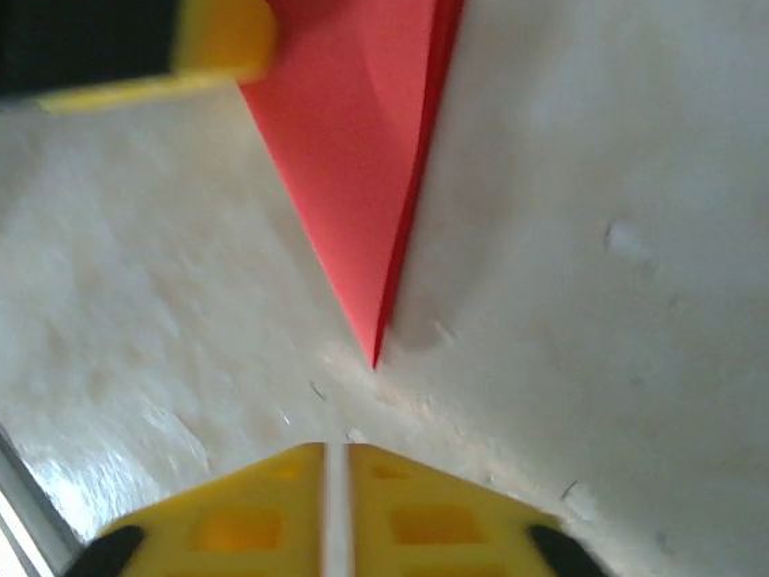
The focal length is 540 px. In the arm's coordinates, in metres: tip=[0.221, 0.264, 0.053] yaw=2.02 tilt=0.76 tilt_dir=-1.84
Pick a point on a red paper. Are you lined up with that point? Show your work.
Red paper: pixel (365, 4)
Where the gripper would land, going straight down: (443, 417)
Error right in the picture ≈ -0.019 m
Error up in the picture ≈ 0.104 m
Picture right, in the arm's axes = (cos(yaw), sin(yaw)) = (cos(2.02), sin(2.02)) = (-0.434, 0.901)
Picture up, in the arm's axes = (-sin(yaw), cos(yaw)) = (-0.901, -0.434)
Move = error right × picture right + error up × picture up = -0.019 × (-0.434, 0.901) + 0.104 × (-0.901, -0.434) = (-0.085, -0.062) m
Goal = tip + move = (0.221, 0.264) + (-0.085, -0.062) = (0.136, 0.202) m
Length of the move = √((-0.085)² + (-0.062)²) = 0.105 m
Lined up (within 0.02 m)? 0.105 ≥ 0.02, so no
